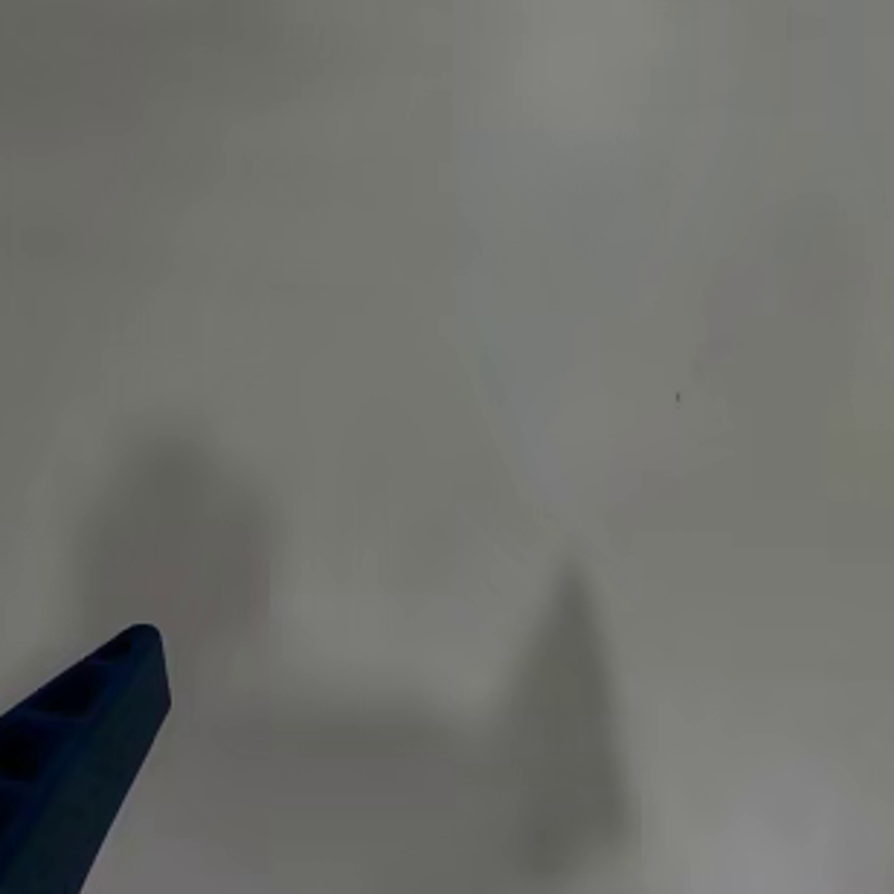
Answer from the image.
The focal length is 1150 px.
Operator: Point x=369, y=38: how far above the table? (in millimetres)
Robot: about 0 millimetres
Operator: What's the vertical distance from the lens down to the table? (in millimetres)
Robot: about 317 millimetres
